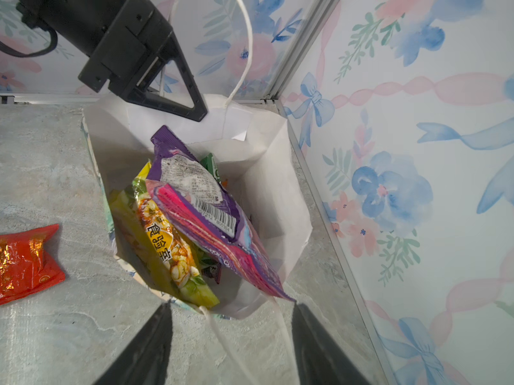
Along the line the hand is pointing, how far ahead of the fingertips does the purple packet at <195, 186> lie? The forward offset of the purple packet at <195, 186> from the gripper's fingertips along the gripper's pointing direction is 0.096 metres.
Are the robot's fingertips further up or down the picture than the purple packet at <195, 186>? In the picture, the robot's fingertips appear further down.
